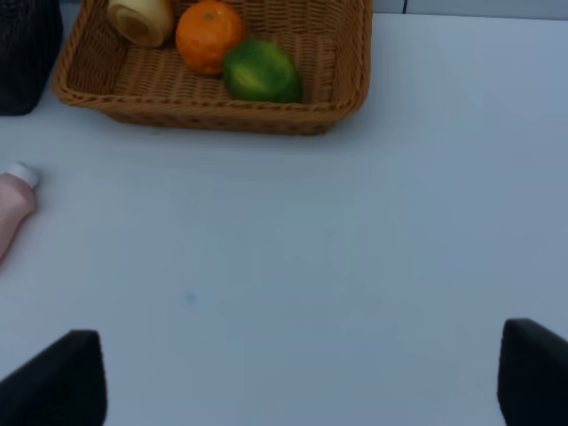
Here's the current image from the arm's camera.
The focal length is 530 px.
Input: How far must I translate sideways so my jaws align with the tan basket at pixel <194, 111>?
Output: Roughly 8.2 cm left.
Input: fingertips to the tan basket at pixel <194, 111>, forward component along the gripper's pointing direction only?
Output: Roughly 38.2 cm.
